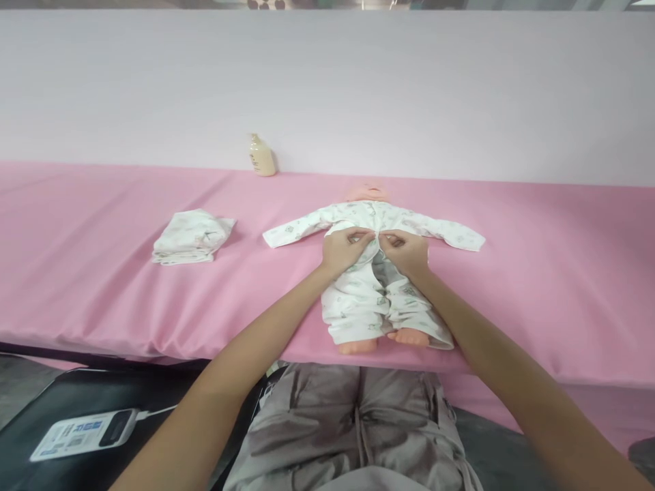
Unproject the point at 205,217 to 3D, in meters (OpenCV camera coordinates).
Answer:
(-0.277, -0.084, 0.511)

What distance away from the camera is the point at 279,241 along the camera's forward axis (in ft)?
1.551

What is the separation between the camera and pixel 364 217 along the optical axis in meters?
0.411

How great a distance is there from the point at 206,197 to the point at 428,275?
69.5 centimetres

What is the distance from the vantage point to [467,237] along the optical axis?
45.4 centimetres

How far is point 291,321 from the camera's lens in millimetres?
289

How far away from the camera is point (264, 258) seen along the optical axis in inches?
17.67

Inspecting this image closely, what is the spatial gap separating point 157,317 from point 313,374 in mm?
314

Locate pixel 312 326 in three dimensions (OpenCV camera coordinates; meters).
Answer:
(-0.021, 0.153, 0.307)

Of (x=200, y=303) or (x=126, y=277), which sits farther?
(x=126, y=277)

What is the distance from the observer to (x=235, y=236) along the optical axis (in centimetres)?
51.6

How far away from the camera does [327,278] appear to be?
12.46 inches

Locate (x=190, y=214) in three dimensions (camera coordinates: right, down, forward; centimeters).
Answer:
(-31.7, -9.4, 52.1)

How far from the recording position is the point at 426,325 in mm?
272

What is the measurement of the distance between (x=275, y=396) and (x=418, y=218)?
549 mm

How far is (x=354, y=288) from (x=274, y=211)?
42.2cm

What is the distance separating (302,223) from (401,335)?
0.336 meters

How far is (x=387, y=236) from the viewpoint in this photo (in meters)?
0.361

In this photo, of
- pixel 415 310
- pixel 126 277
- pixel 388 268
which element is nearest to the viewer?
pixel 415 310

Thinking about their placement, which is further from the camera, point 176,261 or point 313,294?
point 176,261

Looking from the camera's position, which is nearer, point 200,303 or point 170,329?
point 170,329

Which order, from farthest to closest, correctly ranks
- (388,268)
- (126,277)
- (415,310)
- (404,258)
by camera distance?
(126,277), (388,268), (404,258), (415,310)

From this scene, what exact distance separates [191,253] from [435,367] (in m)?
0.496
